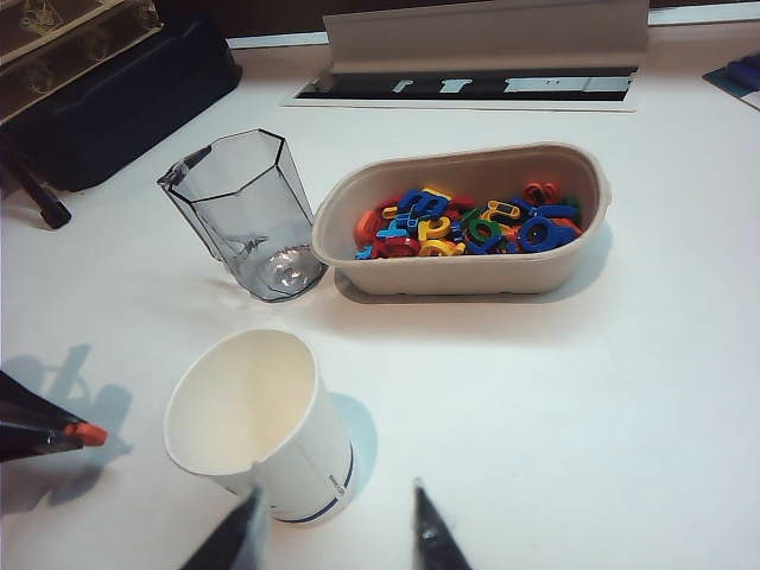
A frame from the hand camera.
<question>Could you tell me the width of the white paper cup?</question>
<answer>6.6 cm</answer>
